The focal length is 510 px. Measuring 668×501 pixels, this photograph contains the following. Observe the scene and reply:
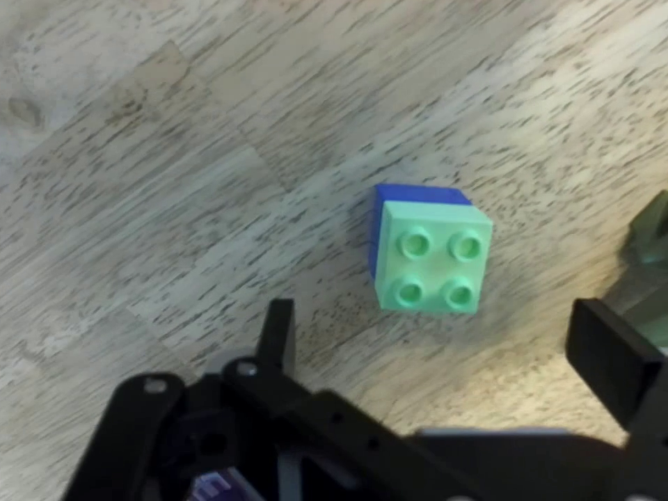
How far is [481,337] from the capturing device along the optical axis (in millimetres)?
215

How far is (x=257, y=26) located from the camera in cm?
16.2

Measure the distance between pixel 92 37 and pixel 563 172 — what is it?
0.544 ft

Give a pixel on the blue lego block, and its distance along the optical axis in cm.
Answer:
(422, 193), 17.4 cm

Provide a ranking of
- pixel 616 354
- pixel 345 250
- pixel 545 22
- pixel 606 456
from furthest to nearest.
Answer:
pixel 345 250 > pixel 545 22 > pixel 616 354 > pixel 606 456

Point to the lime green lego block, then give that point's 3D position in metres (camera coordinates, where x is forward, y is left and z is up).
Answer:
(434, 267), at (0.156, -0.031, -0.005)

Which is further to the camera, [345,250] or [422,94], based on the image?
[345,250]

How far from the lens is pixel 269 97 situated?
0.561ft

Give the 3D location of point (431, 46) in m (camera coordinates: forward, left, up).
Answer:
(0.167, -0.032, 0.066)

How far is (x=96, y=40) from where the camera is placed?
0.162 metres

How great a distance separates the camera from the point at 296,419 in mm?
91

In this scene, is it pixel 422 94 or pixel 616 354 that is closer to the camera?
pixel 616 354

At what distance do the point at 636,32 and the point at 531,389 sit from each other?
14.7cm

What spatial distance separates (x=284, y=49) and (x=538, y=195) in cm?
10.5

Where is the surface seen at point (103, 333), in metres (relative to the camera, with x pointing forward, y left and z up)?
(0.206, 0.093, -0.034)

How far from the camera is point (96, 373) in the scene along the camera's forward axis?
0.214m

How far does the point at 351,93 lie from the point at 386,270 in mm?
62

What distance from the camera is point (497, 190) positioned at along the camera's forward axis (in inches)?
7.40

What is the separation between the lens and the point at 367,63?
0.551 ft
